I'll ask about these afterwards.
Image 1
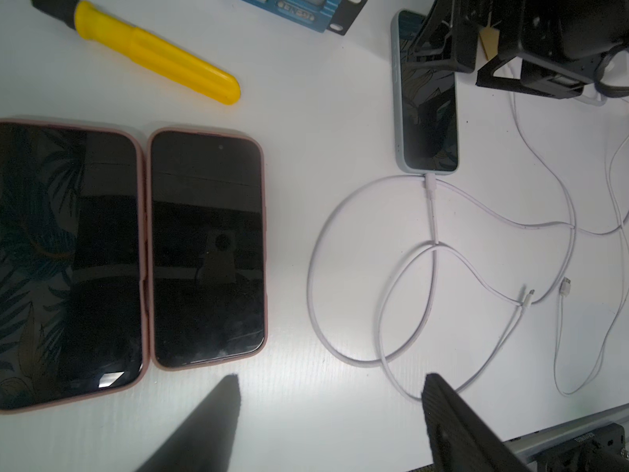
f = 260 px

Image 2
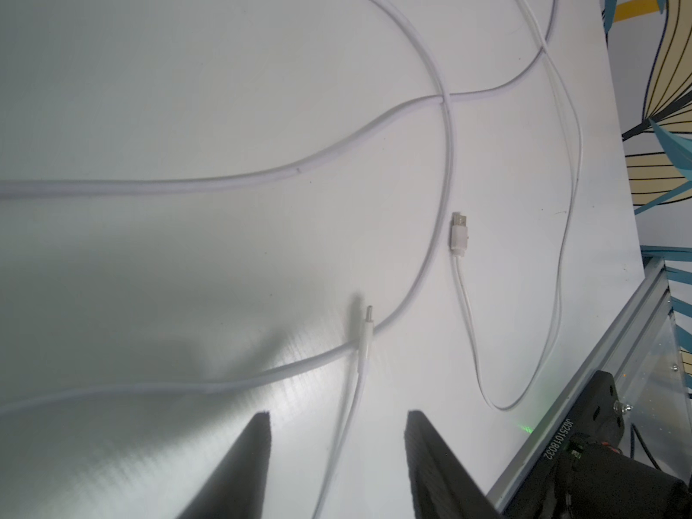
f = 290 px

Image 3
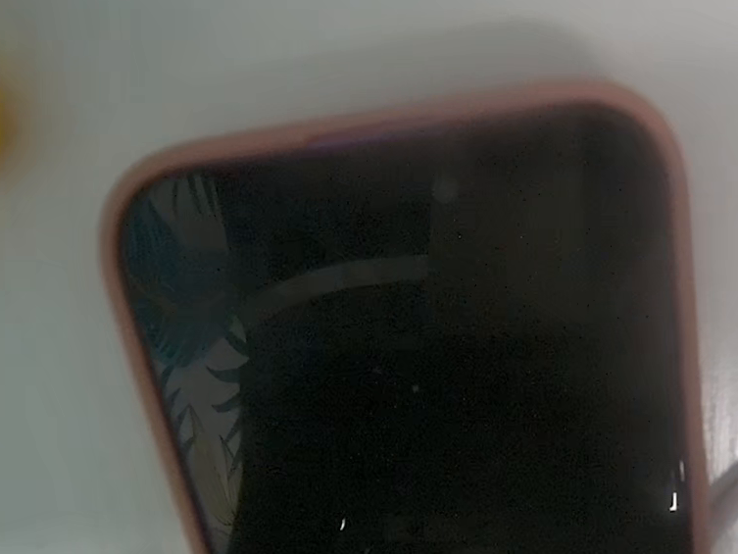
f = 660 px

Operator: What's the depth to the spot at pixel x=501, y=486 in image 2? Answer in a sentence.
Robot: It's roughly 21.9cm from the lens.
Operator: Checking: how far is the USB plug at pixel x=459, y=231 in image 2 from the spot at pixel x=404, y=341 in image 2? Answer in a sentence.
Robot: It's about 7.6cm.
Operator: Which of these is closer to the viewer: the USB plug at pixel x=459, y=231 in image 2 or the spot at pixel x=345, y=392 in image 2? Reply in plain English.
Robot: The spot at pixel x=345, y=392 in image 2, by the look of it.
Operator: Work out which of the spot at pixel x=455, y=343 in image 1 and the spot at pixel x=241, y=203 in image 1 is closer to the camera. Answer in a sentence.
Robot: The spot at pixel x=241, y=203 in image 1 is closer to the camera.
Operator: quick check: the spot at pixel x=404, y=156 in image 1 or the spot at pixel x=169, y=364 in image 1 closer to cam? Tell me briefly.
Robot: The spot at pixel x=169, y=364 in image 1, it seems.
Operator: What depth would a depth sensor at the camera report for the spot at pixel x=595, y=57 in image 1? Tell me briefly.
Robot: Maybe 16.9cm.
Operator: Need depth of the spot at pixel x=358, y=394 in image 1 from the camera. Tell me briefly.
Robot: Roughly 23.3cm.
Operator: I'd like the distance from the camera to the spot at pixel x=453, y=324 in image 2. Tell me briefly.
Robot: About 19.6cm.
